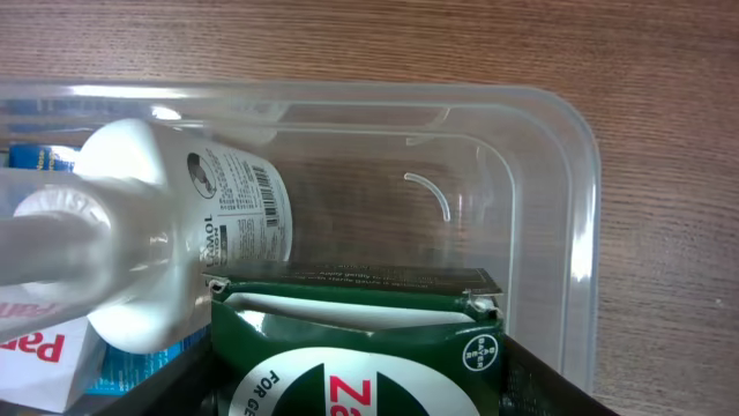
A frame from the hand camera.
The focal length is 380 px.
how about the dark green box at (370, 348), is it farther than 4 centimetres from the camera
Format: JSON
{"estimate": true}
